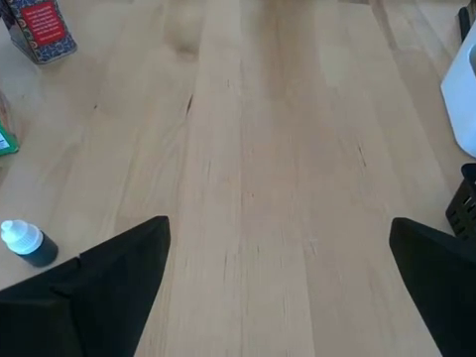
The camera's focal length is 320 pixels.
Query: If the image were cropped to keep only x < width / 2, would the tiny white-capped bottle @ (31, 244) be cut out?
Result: no
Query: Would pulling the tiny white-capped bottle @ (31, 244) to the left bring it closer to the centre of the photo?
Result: no
